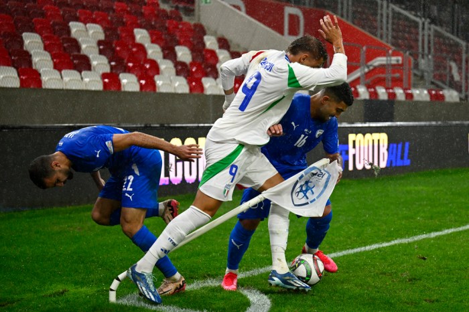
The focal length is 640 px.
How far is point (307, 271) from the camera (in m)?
4.613
